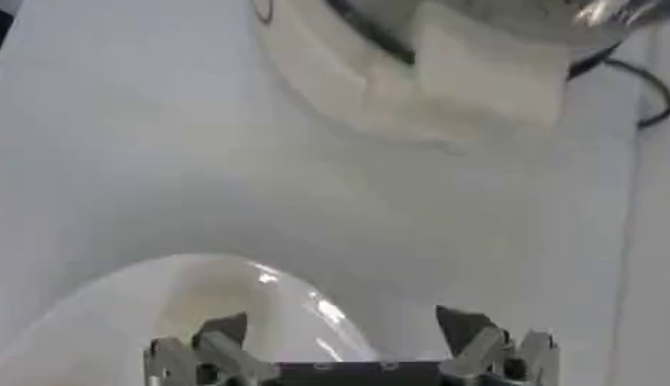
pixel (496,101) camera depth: 9.3 in
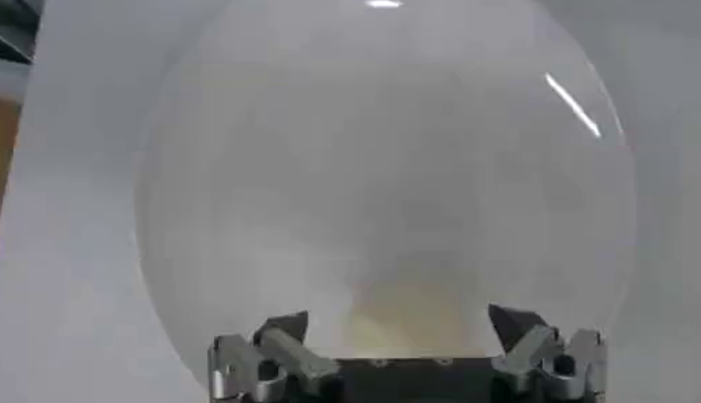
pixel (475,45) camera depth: 11.3 in
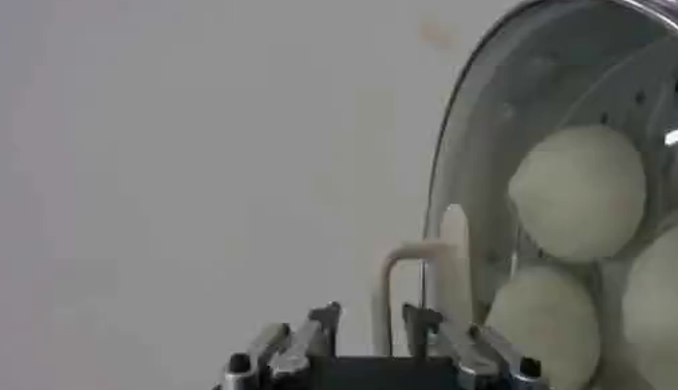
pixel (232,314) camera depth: 18.5 in
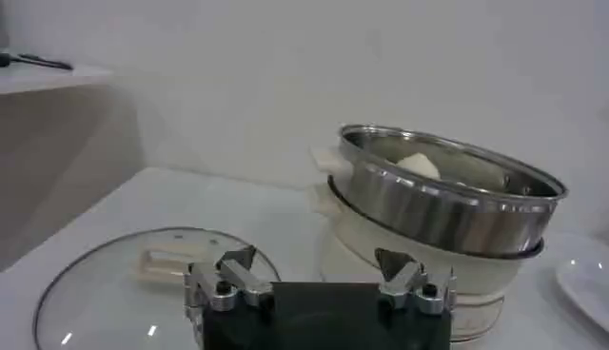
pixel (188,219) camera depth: 23.0 in
